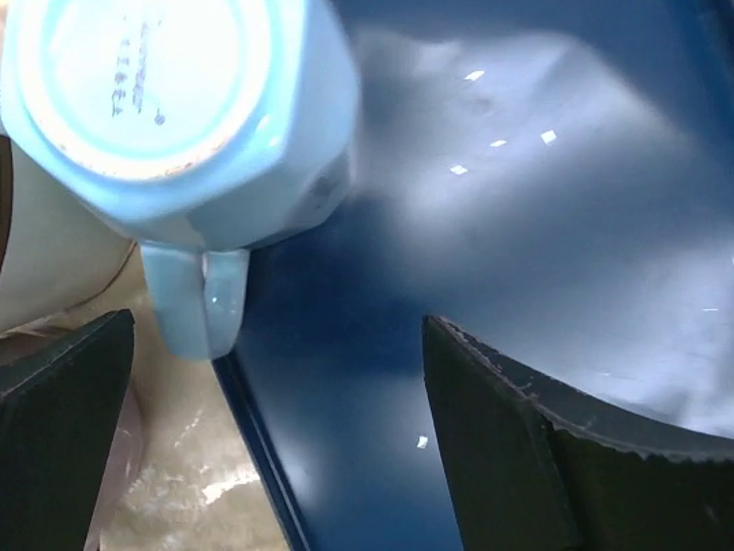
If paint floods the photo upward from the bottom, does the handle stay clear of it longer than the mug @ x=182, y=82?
no
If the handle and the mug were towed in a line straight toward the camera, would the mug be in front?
yes
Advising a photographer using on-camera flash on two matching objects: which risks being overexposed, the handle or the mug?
the mug
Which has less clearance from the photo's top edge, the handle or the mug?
the mug
